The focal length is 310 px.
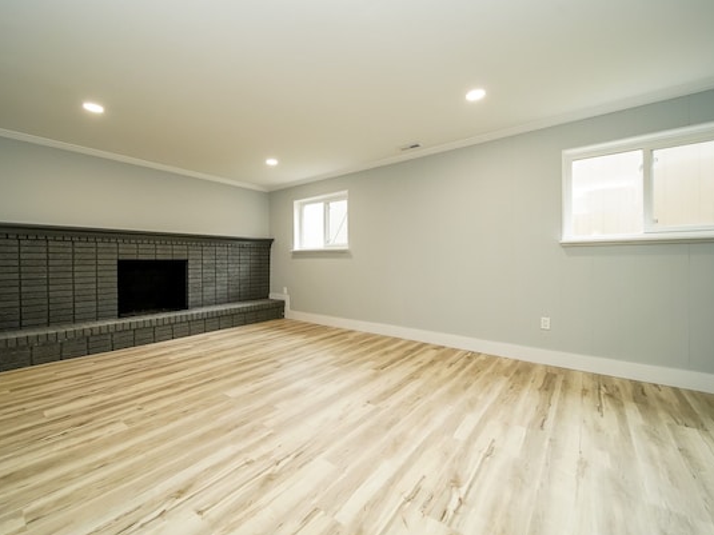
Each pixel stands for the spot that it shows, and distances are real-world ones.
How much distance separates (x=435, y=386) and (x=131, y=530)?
2014 mm

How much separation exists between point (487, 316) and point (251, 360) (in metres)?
2.47

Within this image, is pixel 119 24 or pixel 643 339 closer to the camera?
pixel 119 24

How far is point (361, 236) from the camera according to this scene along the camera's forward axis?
171 inches

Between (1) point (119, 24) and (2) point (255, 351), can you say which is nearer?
(1) point (119, 24)

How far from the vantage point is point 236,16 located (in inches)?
62.2

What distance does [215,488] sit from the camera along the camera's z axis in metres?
1.33

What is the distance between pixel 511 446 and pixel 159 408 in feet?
7.09

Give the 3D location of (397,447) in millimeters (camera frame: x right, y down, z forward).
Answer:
(202, 956, 1694)

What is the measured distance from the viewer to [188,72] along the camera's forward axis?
2040 mm

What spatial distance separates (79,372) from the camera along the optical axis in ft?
8.53

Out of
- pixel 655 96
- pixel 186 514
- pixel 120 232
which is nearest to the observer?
pixel 186 514

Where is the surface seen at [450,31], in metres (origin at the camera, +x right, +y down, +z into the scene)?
(0.52, -1.33, 1.77)

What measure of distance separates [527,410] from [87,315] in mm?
4373

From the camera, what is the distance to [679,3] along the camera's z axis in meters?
1.65

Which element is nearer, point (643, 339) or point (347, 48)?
point (347, 48)

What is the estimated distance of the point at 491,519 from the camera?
4.11ft

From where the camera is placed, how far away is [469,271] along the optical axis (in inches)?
137

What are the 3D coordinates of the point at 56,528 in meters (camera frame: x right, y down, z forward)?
(-1.11, 0.96, 1.09)

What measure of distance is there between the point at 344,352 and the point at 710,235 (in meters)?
3.07

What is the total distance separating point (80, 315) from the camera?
329cm

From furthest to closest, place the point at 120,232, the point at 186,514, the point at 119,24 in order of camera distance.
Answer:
the point at 120,232 → the point at 119,24 → the point at 186,514

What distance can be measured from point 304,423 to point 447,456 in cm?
82
